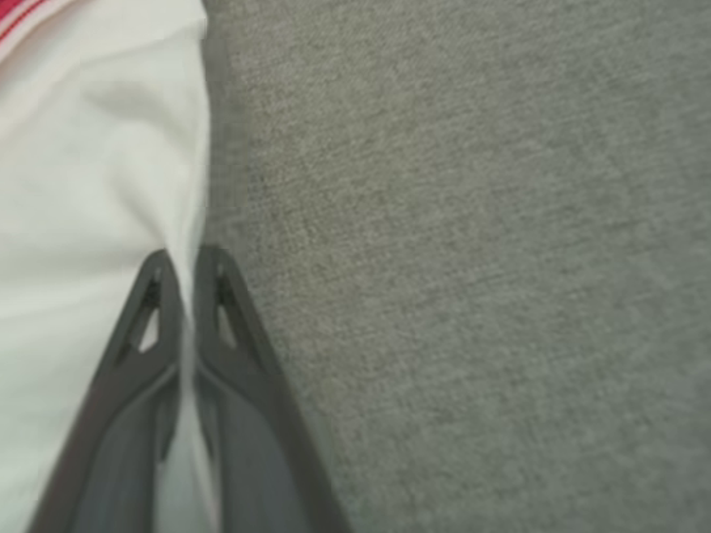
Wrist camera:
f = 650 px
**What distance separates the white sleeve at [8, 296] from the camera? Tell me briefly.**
The estimated depth of the white sleeve at [8, 296] from the camera is 4.3 in.

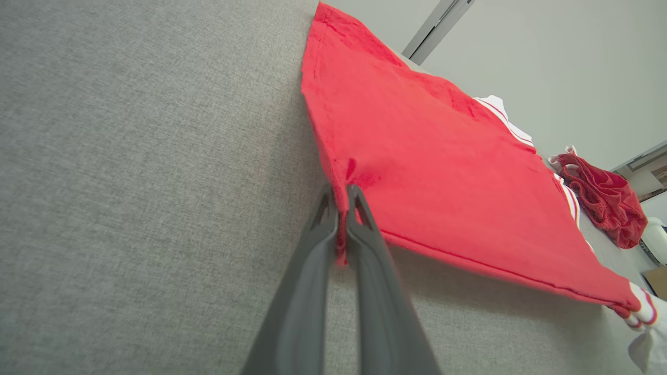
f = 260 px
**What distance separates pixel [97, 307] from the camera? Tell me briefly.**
The estimated depth of pixel [97, 307] from the camera is 3.8 in.

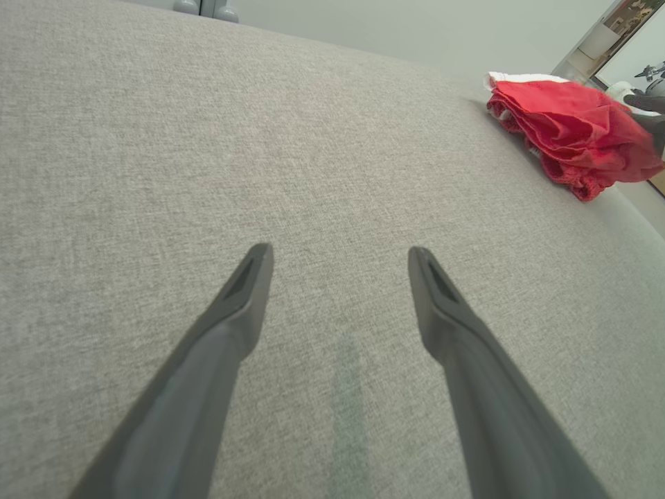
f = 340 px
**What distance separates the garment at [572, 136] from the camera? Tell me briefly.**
The estimated depth of the garment at [572, 136] from the camera is 12.5 in.

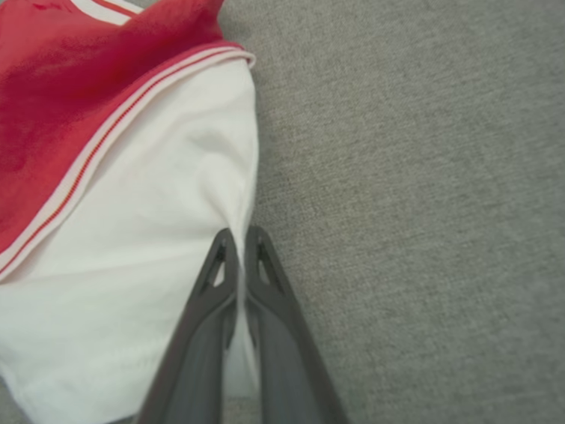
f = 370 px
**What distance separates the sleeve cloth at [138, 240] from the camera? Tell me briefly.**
The estimated depth of the sleeve cloth at [138, 240] from the camera is 4.6 in.

